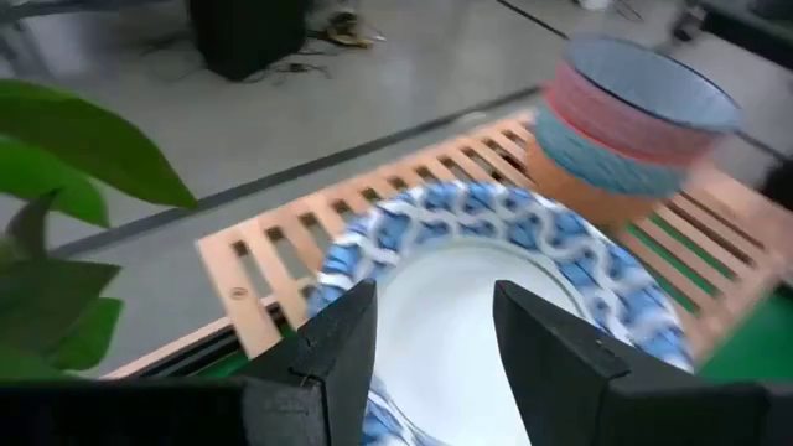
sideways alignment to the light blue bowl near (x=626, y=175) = 5.2 inches right
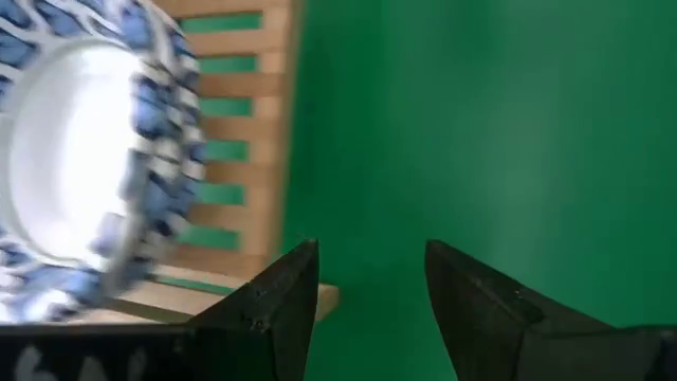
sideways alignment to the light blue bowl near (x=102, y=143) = 6.7 inches left
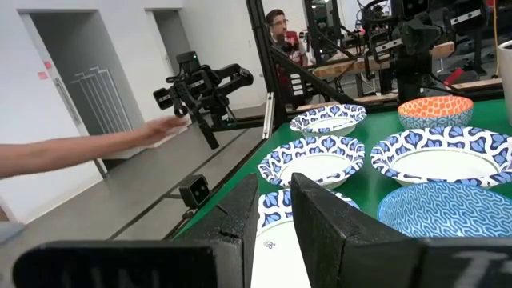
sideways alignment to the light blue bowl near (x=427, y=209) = 6.5 inches right
